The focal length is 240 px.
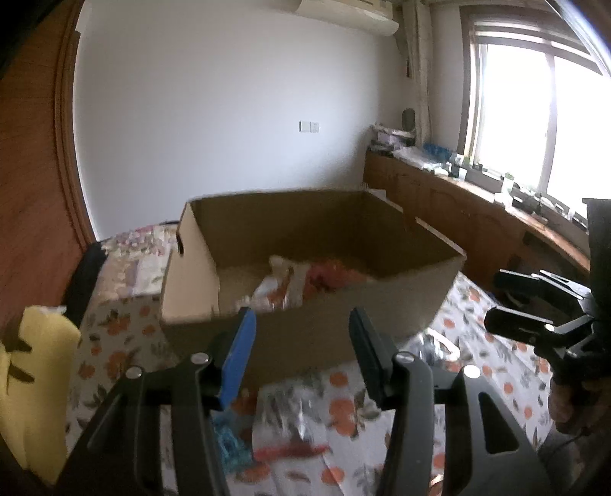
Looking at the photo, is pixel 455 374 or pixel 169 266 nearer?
pixel 455 374

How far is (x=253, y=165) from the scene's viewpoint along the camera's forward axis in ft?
5.833

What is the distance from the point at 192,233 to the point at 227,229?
0.073 metres

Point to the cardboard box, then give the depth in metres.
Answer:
(306, 332), 0.180 metres

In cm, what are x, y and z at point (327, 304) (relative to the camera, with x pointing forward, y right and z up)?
(16.8, 1.7, -3.7)

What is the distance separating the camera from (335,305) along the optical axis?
0.172 meters

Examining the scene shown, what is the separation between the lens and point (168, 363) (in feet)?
0.729

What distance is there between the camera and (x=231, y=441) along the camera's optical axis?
0.488 ft

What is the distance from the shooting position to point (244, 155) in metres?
1.707

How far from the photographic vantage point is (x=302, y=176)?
1988 millimetres

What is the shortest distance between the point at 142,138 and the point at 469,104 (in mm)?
2547

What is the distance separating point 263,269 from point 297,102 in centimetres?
174.1

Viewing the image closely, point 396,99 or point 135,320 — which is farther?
point 396,99

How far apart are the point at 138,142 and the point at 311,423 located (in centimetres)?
194.5

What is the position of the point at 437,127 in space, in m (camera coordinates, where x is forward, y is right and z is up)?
(1.587, 1.176, 1.105)

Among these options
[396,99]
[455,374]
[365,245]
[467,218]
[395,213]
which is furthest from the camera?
[396,99]

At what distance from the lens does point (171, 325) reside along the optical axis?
0.132m

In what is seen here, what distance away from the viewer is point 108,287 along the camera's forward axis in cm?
56.9
